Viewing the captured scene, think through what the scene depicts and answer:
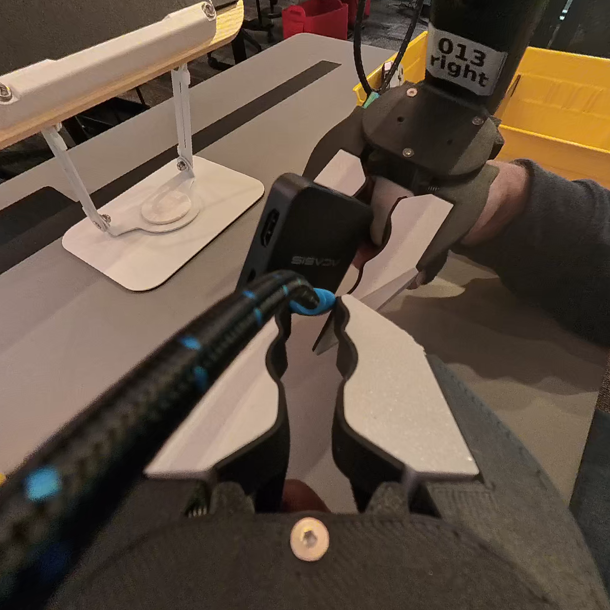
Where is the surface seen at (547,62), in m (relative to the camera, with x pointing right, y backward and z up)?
(0.306, -0.403, 0.302)

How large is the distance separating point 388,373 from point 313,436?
18.4 cm

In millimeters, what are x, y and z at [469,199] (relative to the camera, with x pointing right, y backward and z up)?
(85, -162, 54)

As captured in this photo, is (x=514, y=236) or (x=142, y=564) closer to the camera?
(x=142, y=564)

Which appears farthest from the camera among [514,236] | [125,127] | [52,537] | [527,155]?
[125,127]

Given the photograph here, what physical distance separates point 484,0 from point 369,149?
0.07 meters

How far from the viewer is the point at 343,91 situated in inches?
23.65

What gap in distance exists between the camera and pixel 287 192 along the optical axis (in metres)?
0.11

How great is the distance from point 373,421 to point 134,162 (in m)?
0.56

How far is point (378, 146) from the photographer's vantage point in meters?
0.17

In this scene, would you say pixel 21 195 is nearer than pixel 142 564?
No

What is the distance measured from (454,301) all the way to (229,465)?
1.004 ft

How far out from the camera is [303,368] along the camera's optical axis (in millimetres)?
281

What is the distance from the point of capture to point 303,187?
0.356 feet

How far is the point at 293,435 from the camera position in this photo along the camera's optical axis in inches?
9.71

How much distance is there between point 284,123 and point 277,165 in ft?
0.40

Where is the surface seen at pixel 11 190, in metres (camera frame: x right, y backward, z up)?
(-0.420, -0.468, 0.161)

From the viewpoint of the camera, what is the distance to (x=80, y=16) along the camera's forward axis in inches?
10.08

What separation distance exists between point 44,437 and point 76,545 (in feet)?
0.98

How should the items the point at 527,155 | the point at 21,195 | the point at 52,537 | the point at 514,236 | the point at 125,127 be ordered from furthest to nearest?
the point at 125,127, the point at 21,195, the point at 527,155, the point at 514,236, the point at 52,537

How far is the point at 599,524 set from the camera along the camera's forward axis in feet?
0.72

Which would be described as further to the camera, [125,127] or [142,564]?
[125,127]

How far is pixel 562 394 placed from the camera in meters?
0.25
